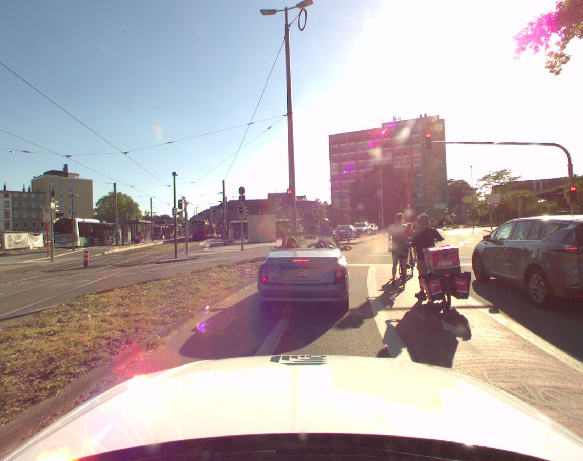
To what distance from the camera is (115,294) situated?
7.59 meters

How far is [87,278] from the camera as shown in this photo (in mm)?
12194

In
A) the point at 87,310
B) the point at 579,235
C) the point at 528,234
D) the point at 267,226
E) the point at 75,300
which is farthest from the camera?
the point at 267,226

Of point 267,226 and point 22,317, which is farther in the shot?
point 267,226

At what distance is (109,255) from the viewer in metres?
26.0

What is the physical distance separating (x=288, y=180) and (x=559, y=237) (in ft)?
39.4

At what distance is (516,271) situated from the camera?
694 cm

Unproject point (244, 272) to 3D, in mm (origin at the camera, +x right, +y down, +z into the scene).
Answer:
(-1457, 1244, 10506)

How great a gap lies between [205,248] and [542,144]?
22503 mm

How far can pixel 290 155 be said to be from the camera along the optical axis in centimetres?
1656

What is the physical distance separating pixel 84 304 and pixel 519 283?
864 centimetres

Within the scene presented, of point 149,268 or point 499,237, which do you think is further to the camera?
point 149,268

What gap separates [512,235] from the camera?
7454 millimetres

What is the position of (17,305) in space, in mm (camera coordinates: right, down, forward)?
(-6102, 1626, 7716)

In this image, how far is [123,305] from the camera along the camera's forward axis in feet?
21.5

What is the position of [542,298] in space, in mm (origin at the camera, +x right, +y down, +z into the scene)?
(4426, 1176, 6075)

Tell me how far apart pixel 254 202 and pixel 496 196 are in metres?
43.9

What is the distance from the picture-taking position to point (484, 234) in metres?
8.41

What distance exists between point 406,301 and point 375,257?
9280mm

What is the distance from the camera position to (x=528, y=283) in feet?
21.2

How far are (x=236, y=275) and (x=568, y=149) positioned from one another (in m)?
17.2

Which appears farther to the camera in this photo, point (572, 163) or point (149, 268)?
point (572, 163)

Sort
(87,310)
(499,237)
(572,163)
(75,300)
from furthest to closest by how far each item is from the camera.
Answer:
(572,163), (499,237), (75,300), (87,310)
